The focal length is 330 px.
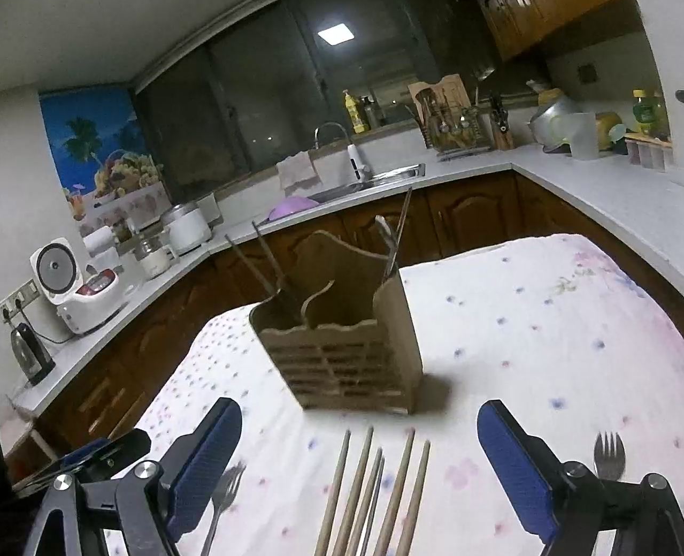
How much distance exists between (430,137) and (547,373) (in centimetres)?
140.0

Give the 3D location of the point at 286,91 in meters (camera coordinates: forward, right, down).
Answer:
(1.807, -0.351, -1.173)

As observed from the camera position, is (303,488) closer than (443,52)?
Yes

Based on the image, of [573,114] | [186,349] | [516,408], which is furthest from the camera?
[186,349]

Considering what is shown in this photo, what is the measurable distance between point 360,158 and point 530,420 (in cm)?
157.2

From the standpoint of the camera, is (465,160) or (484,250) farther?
(465,160)

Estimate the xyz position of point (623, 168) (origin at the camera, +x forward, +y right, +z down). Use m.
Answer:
(0.631, 0.775, -0.336)

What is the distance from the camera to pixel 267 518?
0.240 meters

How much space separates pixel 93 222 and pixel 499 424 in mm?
2181

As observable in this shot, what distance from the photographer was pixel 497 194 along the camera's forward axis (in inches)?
44.70

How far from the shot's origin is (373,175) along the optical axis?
172.3cm

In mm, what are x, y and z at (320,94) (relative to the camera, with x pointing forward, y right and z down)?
(1770, -141, -1112)

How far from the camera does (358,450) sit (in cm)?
28.7

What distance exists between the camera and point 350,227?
4.408ft

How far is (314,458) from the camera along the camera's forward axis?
295 millimetres

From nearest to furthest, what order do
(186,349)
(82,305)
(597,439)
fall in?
(597,439) → (82,305) → (186,349)

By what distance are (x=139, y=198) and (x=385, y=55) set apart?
1819mm

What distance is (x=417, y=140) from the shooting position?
1.602m

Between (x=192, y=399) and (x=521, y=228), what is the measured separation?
1239 millimetres

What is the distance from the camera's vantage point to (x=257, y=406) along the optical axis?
401 millimetres

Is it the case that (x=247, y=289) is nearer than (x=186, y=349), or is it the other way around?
(x=186, y=349)

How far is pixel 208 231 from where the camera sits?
1840mm

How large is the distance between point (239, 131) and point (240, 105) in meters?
0.185
